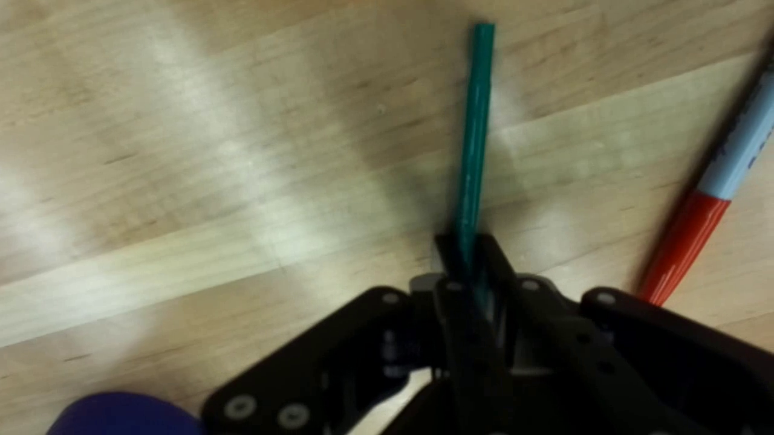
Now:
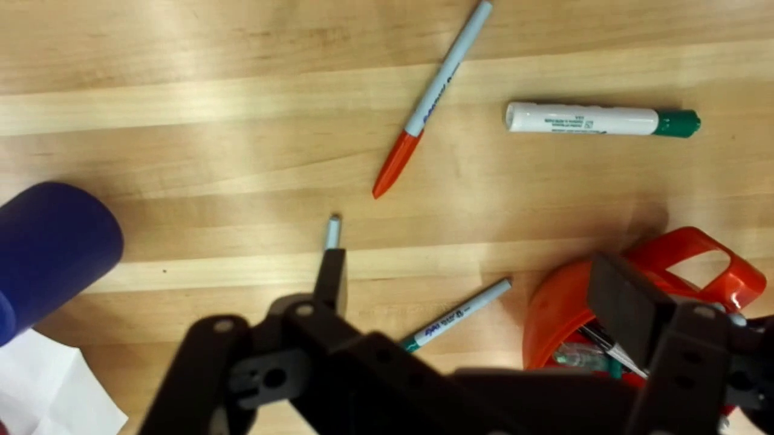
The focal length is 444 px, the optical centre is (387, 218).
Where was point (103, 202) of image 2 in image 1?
[181, 405]
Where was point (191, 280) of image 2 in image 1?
out of view
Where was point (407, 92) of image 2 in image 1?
[695, 120]
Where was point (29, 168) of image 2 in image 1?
[61, 381]
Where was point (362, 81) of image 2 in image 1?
[604, 121]
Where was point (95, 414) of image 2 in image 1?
out of view
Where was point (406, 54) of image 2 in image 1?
[693, 47]
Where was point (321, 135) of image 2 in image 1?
[531, 231]
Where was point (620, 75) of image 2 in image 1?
out of view
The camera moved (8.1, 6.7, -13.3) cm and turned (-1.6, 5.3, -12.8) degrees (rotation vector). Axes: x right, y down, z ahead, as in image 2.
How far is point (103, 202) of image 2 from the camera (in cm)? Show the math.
Same point in image 1: (181, 405)
Lens distortion: small
With the camera's turn undone = (181, 405) rotated by (1.6, -5.3, 12.8) degrees = (94, 343)
Disparity in y = 343 - 202 = 141 px
Pixels from centre = 343 - 218 = 125 px
Depth = (focal length × move down - pixels from centre × move ahead) / disparity = (444 × 6.7 - 125 × (-13.3)) / 141 = (2974.8 - (-1662.5)) / 141 = 4637.3 / 141 = 32.9 cm
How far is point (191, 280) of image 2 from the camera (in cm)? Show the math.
Same point in image 1: out of view, so can't triangulate
Depth by eye ≈ 35.6 cm
